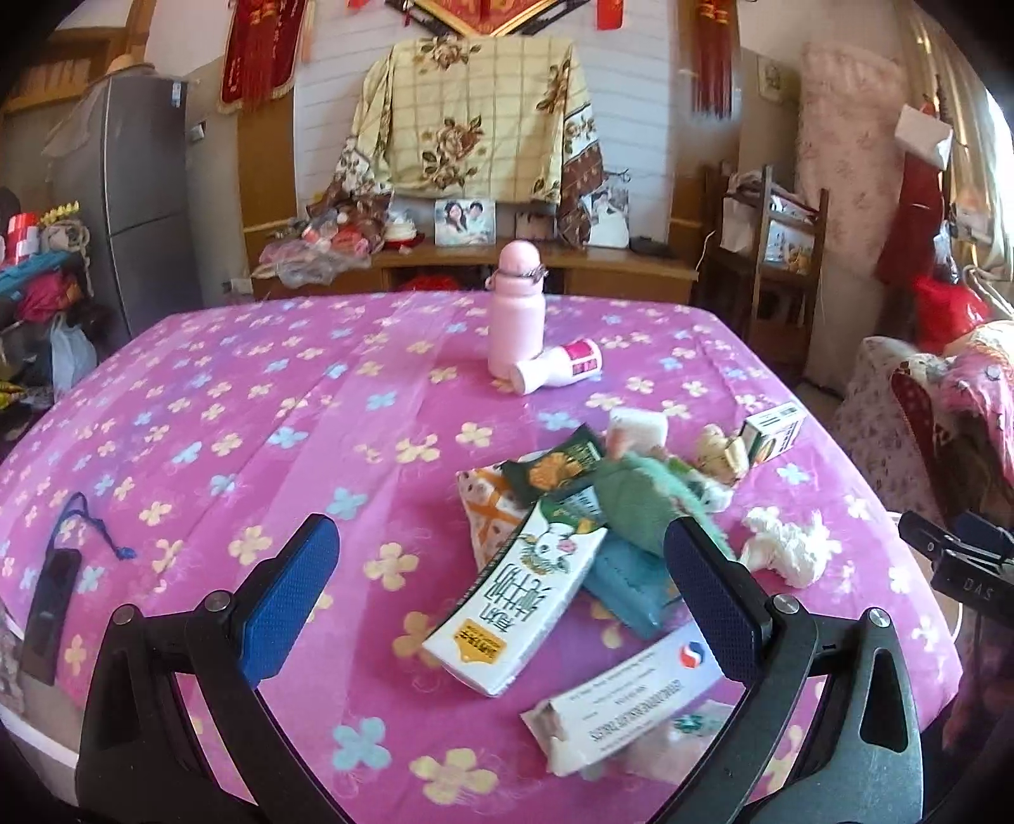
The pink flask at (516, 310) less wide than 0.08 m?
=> yes
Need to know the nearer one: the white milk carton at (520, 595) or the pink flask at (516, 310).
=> the white milk carton
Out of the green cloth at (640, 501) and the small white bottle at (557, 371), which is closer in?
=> the green cloth
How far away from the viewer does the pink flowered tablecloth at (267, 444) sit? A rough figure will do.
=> around 0.37 m
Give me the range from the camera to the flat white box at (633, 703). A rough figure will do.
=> around 0.16 m
